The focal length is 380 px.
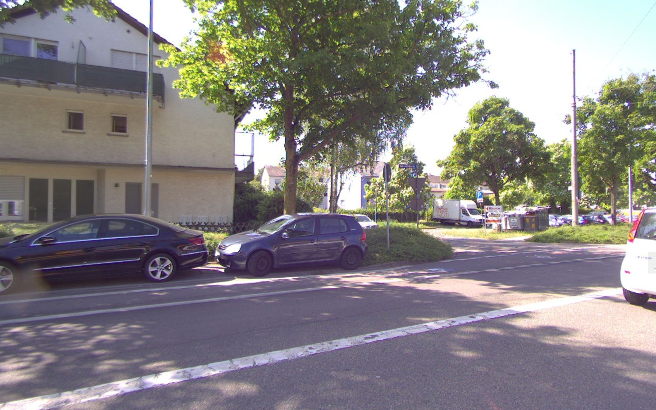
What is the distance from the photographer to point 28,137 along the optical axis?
52.1ft

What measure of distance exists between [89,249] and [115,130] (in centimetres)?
1098

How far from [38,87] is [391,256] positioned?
1491 cm

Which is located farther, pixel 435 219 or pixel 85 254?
pixel 435 219

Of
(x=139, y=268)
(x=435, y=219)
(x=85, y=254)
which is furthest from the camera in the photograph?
(x=435, y=219)

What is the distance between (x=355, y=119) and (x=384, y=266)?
442cm

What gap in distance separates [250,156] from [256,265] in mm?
11606

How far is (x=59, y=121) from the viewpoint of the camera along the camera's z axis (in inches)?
639

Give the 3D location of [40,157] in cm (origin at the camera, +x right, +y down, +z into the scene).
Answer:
(-1159, -185, 1589)

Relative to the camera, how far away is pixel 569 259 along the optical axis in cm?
1092

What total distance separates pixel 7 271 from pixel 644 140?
114 ft

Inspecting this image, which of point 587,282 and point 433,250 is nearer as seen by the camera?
point 587,282

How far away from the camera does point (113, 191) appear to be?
1691 centimetres

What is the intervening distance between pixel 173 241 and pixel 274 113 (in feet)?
22.9

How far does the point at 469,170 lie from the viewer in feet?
88.6

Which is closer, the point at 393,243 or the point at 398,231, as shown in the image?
the point at 393,243

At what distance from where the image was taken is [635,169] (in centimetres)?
2582

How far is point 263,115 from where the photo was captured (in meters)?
15.9

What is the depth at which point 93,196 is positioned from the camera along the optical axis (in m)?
17.1

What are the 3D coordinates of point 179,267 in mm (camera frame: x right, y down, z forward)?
(-3595, 1463, 9421)

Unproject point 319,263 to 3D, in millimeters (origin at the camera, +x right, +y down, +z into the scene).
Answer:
(-232, 1579, 10784)

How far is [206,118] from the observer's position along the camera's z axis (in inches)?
717

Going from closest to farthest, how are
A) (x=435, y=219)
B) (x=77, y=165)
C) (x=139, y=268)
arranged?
(x=139, y=268) < (x=77, y=165) < (x=435, y=219)
